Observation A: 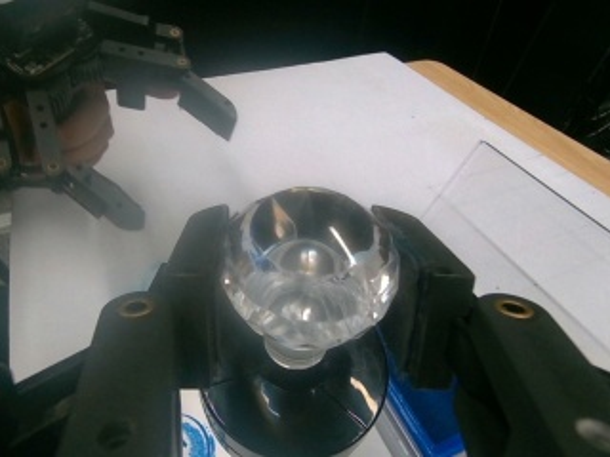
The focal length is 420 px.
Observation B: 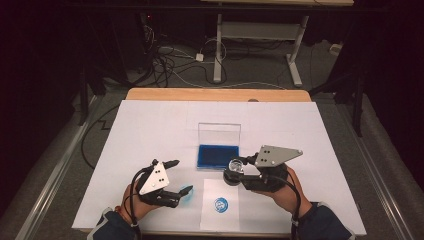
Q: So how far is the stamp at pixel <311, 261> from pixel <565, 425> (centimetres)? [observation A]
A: 4.4 cm or so.
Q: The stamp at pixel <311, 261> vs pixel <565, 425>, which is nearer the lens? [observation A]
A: The closer one is pixel <565, 425>.
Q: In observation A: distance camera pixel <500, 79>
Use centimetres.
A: Roughly 138.2 cm from the viewpoint.
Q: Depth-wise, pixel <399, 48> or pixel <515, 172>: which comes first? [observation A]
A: The nearer one is pixel <515, 172>.
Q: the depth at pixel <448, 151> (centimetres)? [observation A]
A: 43.6 cm.
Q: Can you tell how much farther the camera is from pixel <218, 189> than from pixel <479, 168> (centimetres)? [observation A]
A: About 7.6 cm.
